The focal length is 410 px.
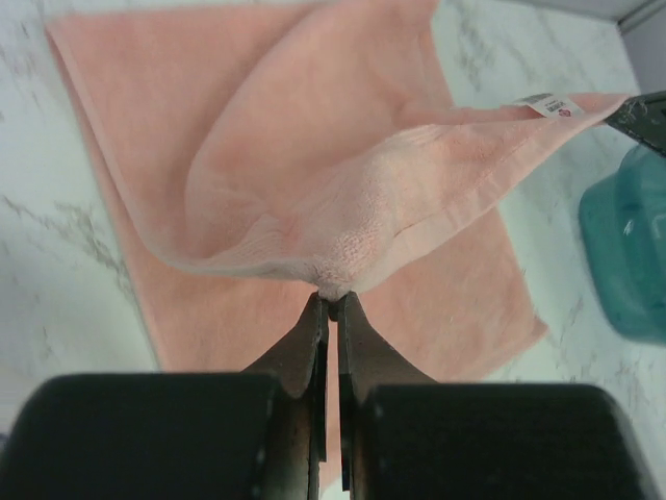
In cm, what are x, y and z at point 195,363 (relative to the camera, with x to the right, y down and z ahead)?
(-9.8, 7.6, 27.6)

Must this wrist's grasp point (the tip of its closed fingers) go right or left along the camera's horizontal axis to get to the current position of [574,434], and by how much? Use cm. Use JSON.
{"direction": "right", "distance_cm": 2.0}

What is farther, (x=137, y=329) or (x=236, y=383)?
(x=137, y=329)

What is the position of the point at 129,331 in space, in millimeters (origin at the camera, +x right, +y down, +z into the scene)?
(-136, 52, 263)

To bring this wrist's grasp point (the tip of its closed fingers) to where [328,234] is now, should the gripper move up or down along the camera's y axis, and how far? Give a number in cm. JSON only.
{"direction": "up", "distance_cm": 2.5}

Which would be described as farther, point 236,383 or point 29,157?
point 29,157

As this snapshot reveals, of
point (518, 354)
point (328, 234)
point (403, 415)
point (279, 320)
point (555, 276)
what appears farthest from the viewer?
point (555, 276)

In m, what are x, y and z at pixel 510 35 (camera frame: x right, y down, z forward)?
(0.220, -0.277, 0.519)

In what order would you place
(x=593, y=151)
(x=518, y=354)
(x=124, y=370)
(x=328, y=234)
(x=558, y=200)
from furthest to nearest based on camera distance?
1. (x=593, y=151)
2. (x=558, y=200)
3. (x=518, y=354)
4. (x=124, y=370)
5. (x=328, y=234)

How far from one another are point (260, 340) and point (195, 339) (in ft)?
0.151

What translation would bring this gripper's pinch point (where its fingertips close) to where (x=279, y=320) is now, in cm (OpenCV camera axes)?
(-4.3, 3.3, 15.8)

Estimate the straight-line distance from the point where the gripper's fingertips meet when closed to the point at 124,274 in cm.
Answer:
18.5

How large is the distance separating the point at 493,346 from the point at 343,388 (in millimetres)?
363

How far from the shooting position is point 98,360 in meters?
0.252

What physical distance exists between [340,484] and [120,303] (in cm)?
19.6

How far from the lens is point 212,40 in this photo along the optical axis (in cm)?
33.5

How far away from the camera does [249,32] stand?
0.352 m

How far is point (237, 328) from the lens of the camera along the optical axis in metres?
0.293

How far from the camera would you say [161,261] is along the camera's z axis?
0.921 ft

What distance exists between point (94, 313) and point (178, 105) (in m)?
0.163

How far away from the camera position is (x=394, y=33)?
0.421 meters

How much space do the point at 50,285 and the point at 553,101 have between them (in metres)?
0.359

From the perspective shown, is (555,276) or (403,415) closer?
(403,415)

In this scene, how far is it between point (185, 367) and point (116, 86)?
20.7cm

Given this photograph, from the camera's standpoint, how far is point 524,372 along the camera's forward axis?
0.402 metres

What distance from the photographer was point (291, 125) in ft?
1.121

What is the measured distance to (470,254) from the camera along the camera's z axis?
40.6 centimetres
